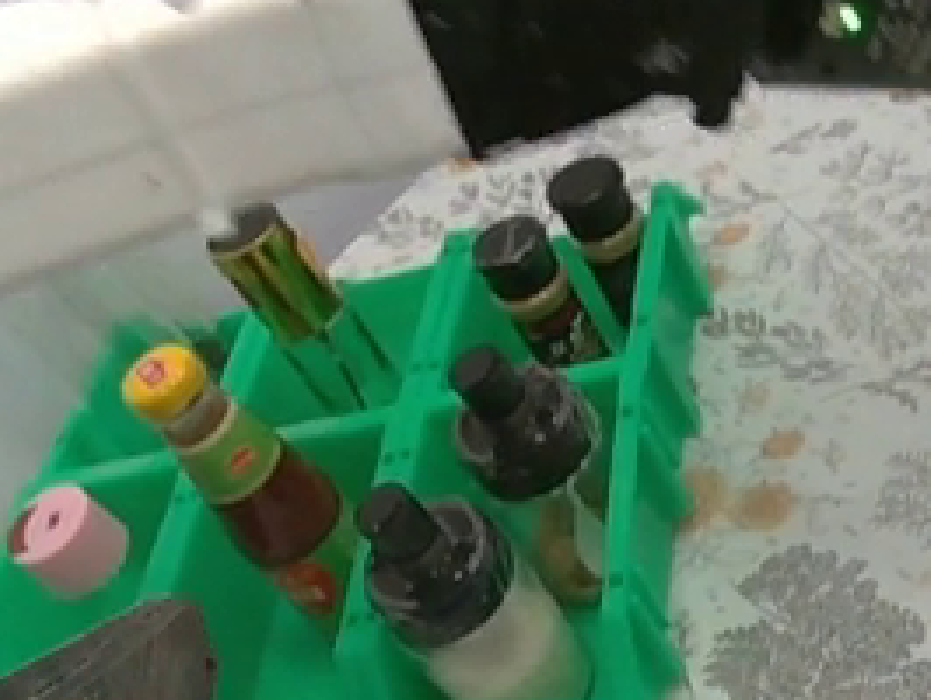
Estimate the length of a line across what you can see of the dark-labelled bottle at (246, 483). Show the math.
Real size ~ 4.2 cm
Edge pixels: (219, 513), (286, 441)
Size in pixels = sqrt((286 - 219)**2 + (513 - 441)**2) = 98 px
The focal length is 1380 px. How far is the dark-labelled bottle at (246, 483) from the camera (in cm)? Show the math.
Distance from the camera = focal length * real size / size in pixels = 1380 * 4.2 / 98 = 59.1 cm
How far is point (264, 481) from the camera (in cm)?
59.0
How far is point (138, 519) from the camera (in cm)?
72.2
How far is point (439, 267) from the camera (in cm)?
73.9
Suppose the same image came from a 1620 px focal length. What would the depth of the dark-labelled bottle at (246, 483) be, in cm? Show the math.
Distance from the camera = focal length * real size / size in pixels = 1620 * 4.2 / 98 = 69.4 cm
